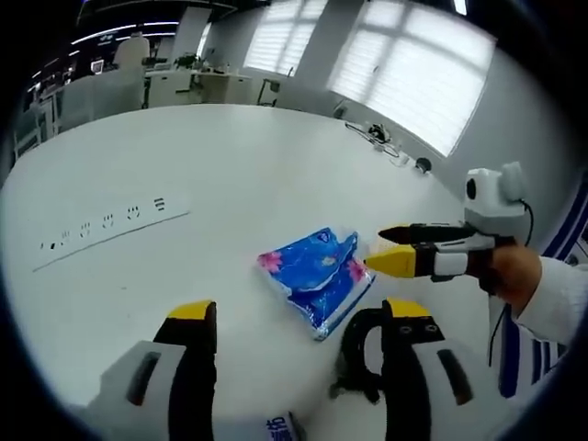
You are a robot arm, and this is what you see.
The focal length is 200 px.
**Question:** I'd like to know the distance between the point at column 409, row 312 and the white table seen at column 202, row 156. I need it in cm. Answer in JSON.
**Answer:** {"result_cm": 39.4}

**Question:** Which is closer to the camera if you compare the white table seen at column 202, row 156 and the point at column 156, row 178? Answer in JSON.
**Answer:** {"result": "point at column 156, row 178"}

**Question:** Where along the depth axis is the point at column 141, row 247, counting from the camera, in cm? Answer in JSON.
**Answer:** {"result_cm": 16.5}

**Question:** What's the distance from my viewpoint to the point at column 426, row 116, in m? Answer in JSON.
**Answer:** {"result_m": 1.484}

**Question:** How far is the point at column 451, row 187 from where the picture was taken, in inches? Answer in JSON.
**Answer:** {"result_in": 59.2}

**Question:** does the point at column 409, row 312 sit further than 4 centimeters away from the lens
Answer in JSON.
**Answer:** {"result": true}

